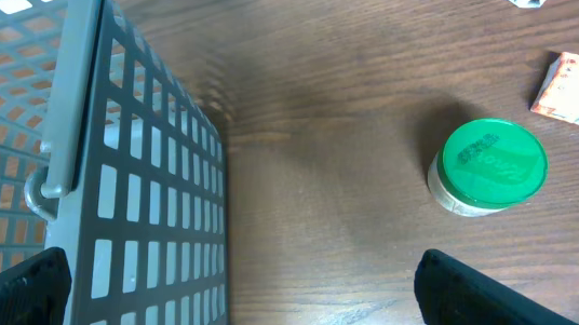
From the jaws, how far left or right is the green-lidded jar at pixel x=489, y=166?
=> Something like 0.18 m to the right.
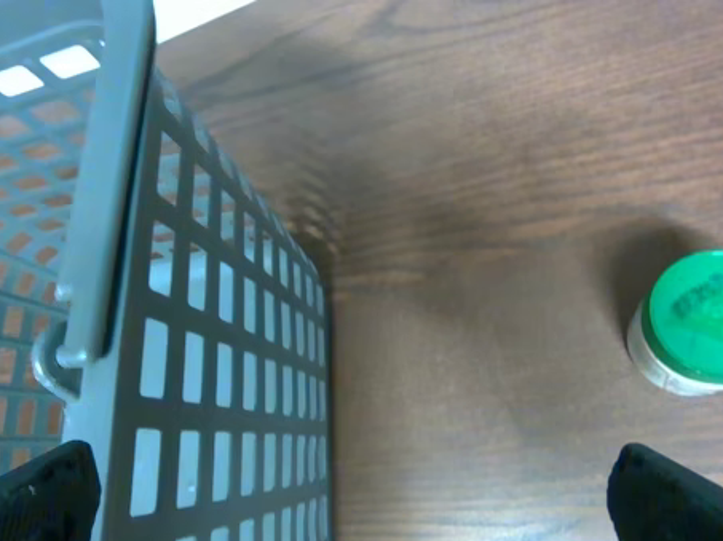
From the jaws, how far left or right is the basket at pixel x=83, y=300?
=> Something like 0.07 m to the left.
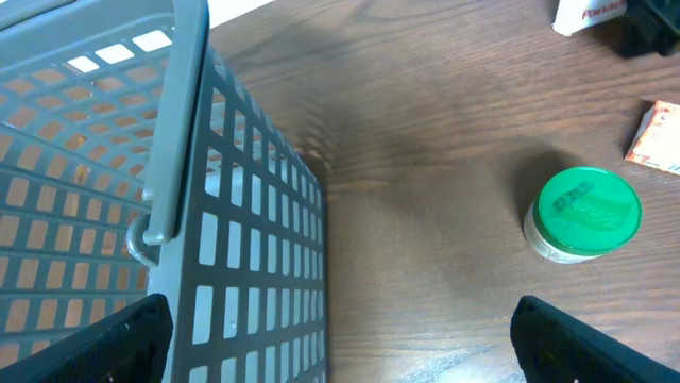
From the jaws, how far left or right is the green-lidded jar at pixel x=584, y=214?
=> Something like 0.18 m to the right.
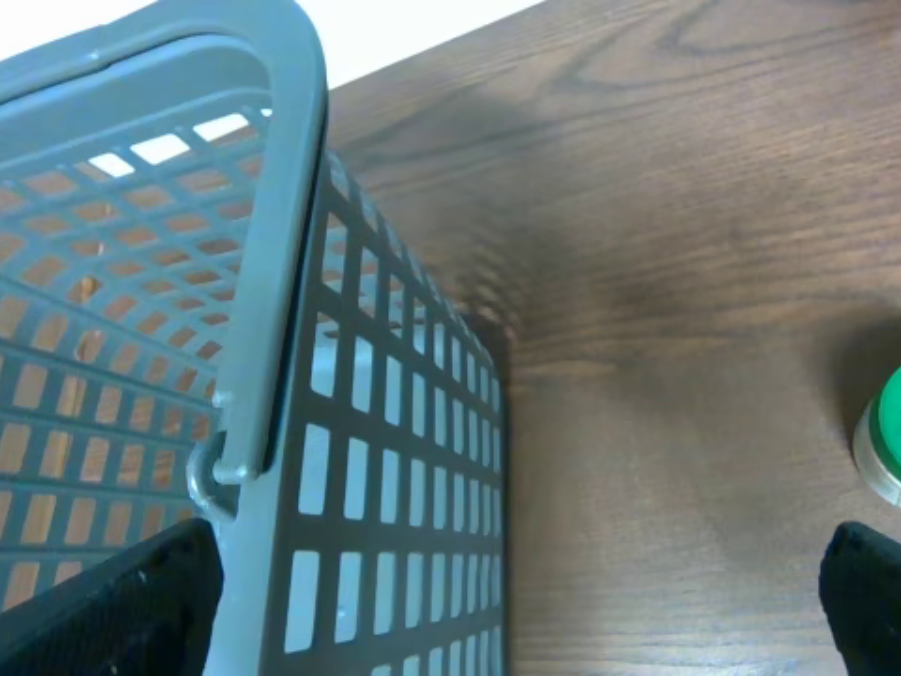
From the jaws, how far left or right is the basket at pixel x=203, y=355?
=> Something like 0.23 m to the left.
